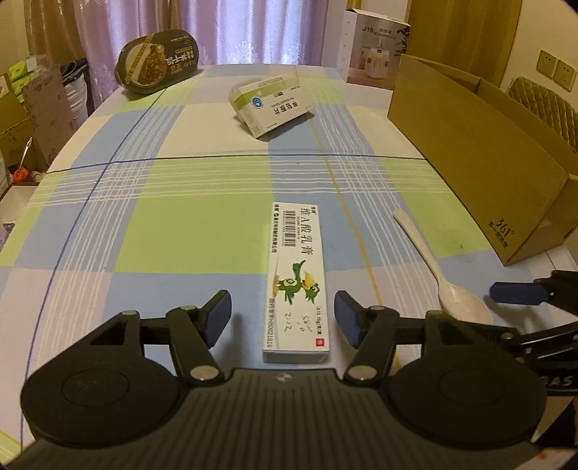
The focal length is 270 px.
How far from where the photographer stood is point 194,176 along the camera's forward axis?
289mm

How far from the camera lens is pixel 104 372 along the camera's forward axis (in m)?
0.05

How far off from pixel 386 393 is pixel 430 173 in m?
0.35

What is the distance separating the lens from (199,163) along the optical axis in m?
0.30

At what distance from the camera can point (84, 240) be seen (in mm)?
215

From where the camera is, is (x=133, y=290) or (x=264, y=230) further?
(x=264, y=230)

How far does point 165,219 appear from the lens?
24.2 cm

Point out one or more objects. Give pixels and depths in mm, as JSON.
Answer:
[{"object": "checked cloth", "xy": [188, 224], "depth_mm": 240}]

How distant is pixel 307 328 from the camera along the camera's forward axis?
0.504ft

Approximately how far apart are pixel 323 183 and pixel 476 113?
0.680ft

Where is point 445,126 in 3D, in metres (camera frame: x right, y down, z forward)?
(0.215, -0.139, 0.294)

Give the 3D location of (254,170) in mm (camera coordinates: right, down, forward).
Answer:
(-35, -69, 302)

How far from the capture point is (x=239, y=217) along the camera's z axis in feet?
0.82

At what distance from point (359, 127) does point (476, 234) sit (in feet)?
0.80

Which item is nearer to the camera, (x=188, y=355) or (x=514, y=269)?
(x=188, y=355)

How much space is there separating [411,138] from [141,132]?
426mm

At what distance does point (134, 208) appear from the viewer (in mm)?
249
